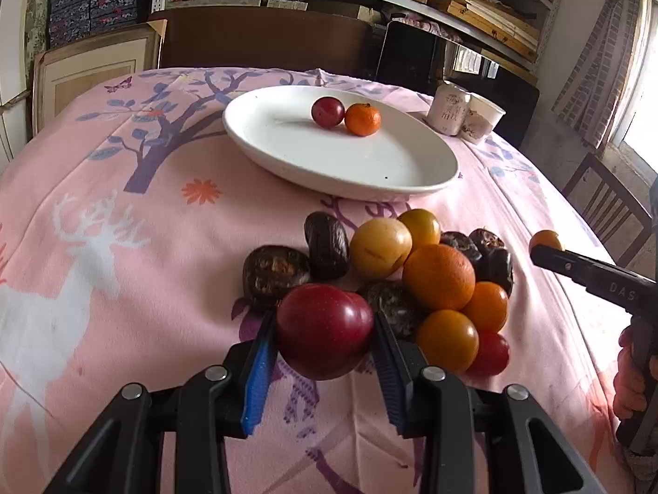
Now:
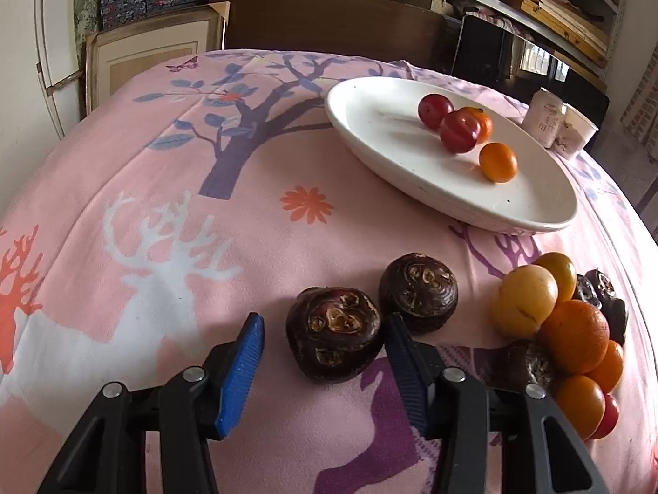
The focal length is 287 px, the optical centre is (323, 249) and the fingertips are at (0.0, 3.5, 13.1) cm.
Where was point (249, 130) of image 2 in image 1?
[166, 140]
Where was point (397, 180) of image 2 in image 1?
[276, 169]
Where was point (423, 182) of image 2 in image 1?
[295, 168]
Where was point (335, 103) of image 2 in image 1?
[230, 113]
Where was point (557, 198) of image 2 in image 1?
[433, 168]
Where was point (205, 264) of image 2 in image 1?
[125, 238]
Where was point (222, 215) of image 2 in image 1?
[139, 204]
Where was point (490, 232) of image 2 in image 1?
[361, 201]
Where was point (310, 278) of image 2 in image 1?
[197, 242]
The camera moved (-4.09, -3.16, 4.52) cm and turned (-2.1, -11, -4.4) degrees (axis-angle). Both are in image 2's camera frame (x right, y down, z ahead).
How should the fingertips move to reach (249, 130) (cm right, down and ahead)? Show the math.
Match in image 1: (166, 140)
Lens distortion: too large to triangulate
Depth by eye: about 23.3 cm
Right of the camera: about -6.5 cm
Down from the camera: about -10.5 cm
From the fingertips = (right, down, depth) - fingertips = (-6.5, -10.5, 23.3) - (0.0, 3.5, 13.1) = (-6.5, -14.0, 10.2) cm
Between the fingers? no
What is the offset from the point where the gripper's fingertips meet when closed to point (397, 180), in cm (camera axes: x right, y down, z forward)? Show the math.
Match in image 1: (276, 169)
Lens distortion: too large to triangulate
Depth by eye: about 16.8 cm
Right of the camera: about 4.6 cm
Down from the camera: about -4.2 cm
From the fingertips = (right, down, depth) - fingertips = (4.6, -4.2, 16.8) - (0.0, 3.5, 13.1) = (4.6, -7.7, 3.7) cm
Between the fingers? no
